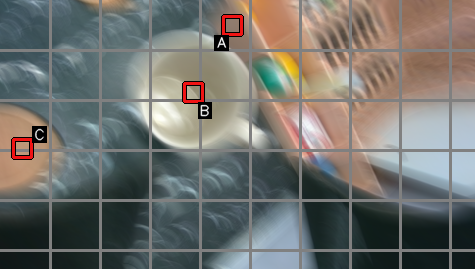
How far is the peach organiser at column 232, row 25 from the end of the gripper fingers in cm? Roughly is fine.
21 centimetres
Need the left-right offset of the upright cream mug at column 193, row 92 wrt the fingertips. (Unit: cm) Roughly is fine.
5 centimetres to the left
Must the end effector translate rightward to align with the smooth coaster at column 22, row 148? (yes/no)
no
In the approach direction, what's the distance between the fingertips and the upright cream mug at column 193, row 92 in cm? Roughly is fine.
16 centimetres
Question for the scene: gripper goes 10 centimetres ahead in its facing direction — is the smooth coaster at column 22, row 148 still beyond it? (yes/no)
no
